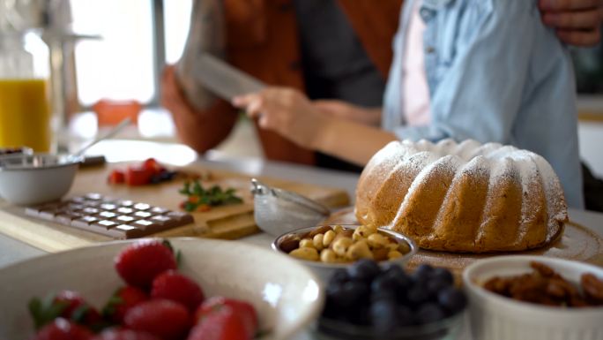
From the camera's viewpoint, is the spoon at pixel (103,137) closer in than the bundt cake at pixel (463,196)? No
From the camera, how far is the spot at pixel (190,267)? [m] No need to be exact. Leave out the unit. 0.70
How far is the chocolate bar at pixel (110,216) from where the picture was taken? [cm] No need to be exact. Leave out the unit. 96
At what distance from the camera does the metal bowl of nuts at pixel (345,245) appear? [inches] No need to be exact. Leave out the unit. 28
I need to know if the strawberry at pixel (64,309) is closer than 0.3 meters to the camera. No
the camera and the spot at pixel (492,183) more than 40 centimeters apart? Yes
